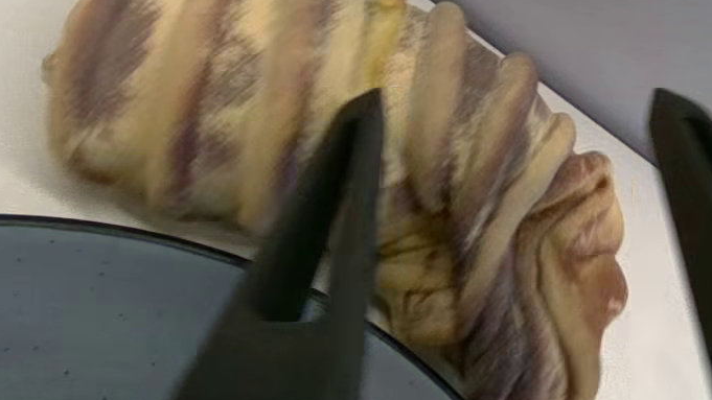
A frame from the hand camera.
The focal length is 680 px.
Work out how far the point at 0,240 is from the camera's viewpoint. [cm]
about 12.6 cm

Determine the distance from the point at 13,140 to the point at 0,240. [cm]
about 3.9 cm

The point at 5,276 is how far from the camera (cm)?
about 12.8 cm

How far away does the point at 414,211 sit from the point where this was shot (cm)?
about 14.9 cm

